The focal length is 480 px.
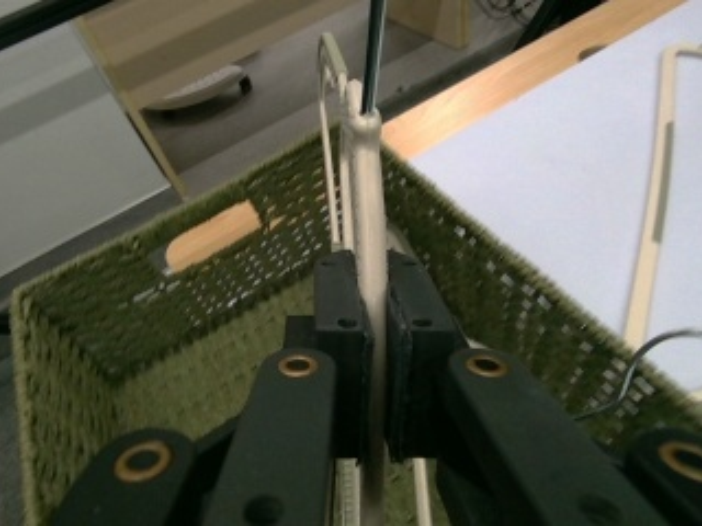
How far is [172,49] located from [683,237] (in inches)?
50.96

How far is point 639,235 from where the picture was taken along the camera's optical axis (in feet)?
1.246

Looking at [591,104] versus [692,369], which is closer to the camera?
[692,369]

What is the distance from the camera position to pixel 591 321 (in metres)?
0.213

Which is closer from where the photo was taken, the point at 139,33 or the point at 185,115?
the point at 139,33

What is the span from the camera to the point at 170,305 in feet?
1.164

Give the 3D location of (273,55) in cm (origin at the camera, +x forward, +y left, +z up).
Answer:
(203.6, 34.0, 89.8)

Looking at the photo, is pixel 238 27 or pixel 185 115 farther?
pixel 185 115

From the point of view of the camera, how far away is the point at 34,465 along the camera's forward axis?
0.212m

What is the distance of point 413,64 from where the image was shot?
70.04 inches

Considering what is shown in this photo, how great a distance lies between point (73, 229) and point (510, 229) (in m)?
1.373

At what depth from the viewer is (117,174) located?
1349 millimetres

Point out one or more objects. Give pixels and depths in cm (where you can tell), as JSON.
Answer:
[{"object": "held hanger", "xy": [367, 244]}, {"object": "white worktop", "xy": [556, 185], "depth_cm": 42.9}, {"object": "basket", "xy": [123, 296], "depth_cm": 32.9}]

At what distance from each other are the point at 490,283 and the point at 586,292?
12.7 cm

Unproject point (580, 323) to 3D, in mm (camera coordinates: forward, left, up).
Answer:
(217, -101, -27)

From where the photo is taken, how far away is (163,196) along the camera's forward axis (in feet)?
4.824

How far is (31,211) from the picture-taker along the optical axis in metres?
1.274

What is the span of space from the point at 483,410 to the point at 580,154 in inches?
17.52
